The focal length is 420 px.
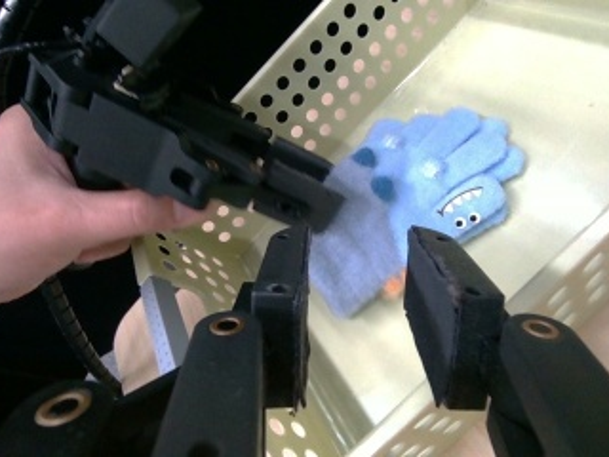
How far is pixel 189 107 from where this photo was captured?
0.206 meters

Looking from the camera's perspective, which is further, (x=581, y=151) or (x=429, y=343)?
(x=581, y=151)

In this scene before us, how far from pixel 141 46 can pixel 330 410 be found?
18.6cm

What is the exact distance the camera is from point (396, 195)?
0.222 meters

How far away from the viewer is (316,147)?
0.975 feet

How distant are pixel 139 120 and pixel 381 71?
187 millimetres

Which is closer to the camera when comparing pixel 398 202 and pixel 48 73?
pixel 48 73

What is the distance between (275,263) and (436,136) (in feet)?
0.598

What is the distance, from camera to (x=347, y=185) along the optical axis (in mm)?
227

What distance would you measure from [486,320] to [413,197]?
0.154 meters

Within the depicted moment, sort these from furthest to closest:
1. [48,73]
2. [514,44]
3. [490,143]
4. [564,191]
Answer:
[514,44] → [490,143] → [564,191] → [48,73]

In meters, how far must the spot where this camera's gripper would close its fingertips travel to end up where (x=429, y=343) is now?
0.037

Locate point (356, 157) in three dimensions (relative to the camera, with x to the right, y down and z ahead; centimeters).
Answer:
(3.1, -4.2, 24.2)

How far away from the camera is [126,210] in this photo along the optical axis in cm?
17.2

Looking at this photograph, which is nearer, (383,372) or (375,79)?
(383,372)

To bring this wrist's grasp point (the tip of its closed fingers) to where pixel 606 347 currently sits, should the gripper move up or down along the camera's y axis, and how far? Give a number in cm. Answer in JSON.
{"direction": "down", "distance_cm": 4.1}

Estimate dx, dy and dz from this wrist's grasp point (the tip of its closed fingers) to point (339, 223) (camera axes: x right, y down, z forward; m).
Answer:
(0.007, -0.009, 0.110)

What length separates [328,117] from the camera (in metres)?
0.287

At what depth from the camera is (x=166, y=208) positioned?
17.9 cm

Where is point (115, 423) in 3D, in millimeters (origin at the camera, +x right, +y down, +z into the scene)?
(-26, 27, 57)

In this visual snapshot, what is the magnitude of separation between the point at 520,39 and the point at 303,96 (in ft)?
0.460

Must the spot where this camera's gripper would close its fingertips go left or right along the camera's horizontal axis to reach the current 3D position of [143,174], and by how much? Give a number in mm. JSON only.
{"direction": "left", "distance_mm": 74}

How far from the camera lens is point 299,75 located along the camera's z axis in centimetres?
26.0

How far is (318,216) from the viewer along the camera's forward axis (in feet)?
0.653

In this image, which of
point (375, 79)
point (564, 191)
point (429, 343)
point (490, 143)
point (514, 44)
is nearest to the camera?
point (429, 343)

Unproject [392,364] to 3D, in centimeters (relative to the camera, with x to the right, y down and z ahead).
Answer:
(4.5, 6.8, 20.7)

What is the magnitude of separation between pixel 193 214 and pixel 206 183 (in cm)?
3.4
